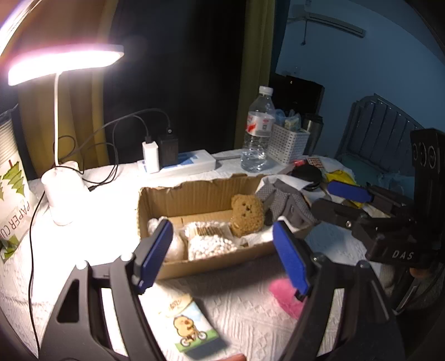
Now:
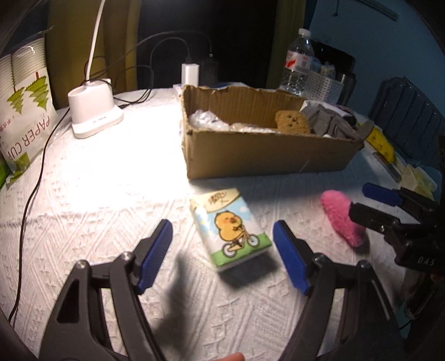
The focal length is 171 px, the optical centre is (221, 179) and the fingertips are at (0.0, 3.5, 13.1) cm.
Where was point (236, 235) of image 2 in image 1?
[189, 332]
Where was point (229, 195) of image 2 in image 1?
[183, 302]
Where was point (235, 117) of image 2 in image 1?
[192, 207]
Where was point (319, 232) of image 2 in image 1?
[268, 314]
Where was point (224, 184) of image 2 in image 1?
[183, 283]
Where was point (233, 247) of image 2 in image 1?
[187, 340]
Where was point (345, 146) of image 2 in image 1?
[298, 233]
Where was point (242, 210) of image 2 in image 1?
[194, 313]
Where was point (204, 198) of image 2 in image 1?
[164, 305]
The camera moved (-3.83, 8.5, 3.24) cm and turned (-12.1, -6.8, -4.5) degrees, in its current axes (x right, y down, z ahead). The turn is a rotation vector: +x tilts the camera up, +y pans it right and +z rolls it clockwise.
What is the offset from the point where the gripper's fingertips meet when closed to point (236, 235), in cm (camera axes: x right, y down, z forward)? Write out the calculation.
Same point in image 1: (189, 332)
Lens distortion: too large to triangulate
Depth ~ 12.0 cm
Right of the camera ~ 1.2 cm
Down from the camera ~ 4.1 cm
Offset = (right, down, depth) - fingertips = (1.2, 4.1, 12.0) - (0.0, 3.5, 13.1) = (1.2, 0.6, -1.1) cm
Between the fingers? yes
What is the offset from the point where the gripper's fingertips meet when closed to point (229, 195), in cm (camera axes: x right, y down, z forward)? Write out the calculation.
Same point in image 1: (183, 302)
Lens distortion: too large to triangulate
Depth ~ 14.7 cm
Right of the camera = (x - centre x) * depth / focal length = (229 - 221) * 14.7 / 171 = 0.7 cm
Down from the camera = (y - centre y) * depth / focal length = (195 - 179) * 14.7 / 171 = 1.4 cm
Offset = (right, down, depth) - fingertips = (0.7, 1.4, 14.7) - (0.0, 3.5, 13.1) = (0.7, -2.1, 1.6) cm
Between the fingers? no
